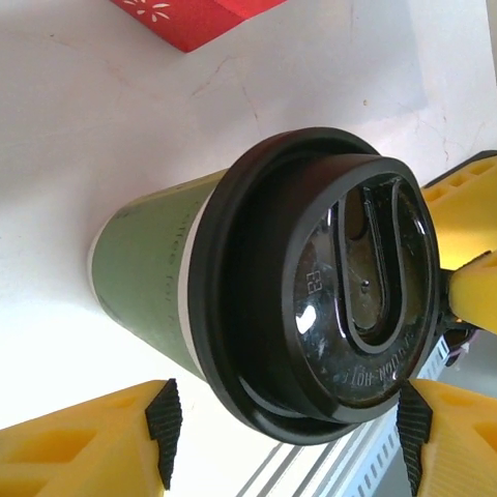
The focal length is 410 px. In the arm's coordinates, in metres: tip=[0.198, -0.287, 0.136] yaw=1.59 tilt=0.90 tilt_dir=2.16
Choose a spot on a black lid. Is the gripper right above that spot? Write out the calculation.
Black lid: pixel (314, 305)
Where the gripper would land: (279, 396)
Gap right in the image ≈ 0.009 m
Gap up in the image ≈ 0.021 m
Image right, in the arm's axes = (cos(yaw), sin(yaw)) = (cos(1.59), sin(1.59)) = (-0.019, 1.000)
Image up, in the arm's axes = (-sin(yaw), cos(yaw)) = (-1.000, -0.019)
Move = gap right × image right + gap up × image up = 0.009 × (-0.019, 1.000) + 0.021 × (-1.000, -0.019) = (-0.021, 0.009) m
Goal = tip + move = (0.198, -0.287) + (-0.021, 0.009) = (0.177, -0.278) m
Distance to move = √((-0.021)² + 0.009²) = 0.023 m
Lined up (within 0.02 m)? 0.023 ≥ 0.02, so no
